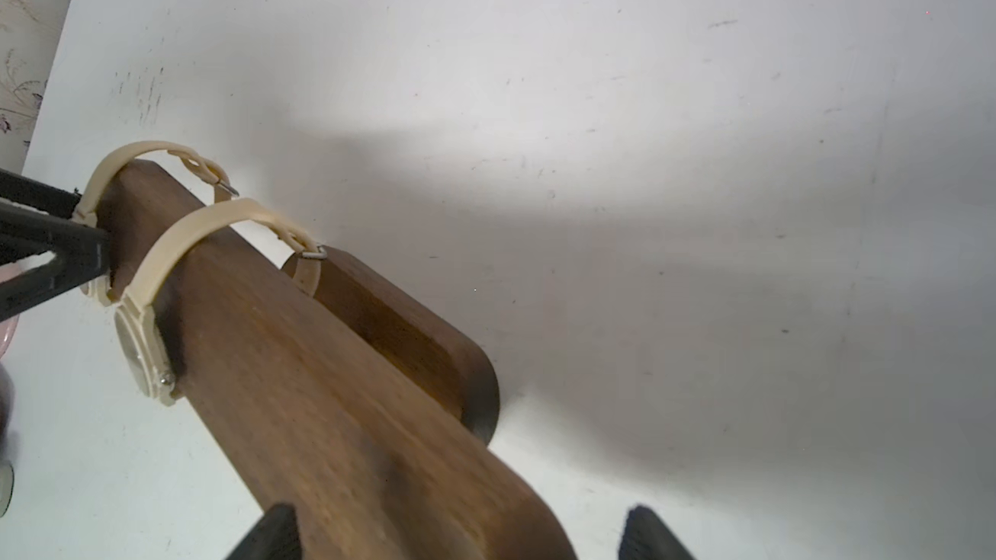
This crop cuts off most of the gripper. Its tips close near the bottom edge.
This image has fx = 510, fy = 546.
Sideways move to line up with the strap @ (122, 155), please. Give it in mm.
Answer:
Left by 140 mm
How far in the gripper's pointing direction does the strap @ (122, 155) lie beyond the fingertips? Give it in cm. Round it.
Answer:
About 14 cm
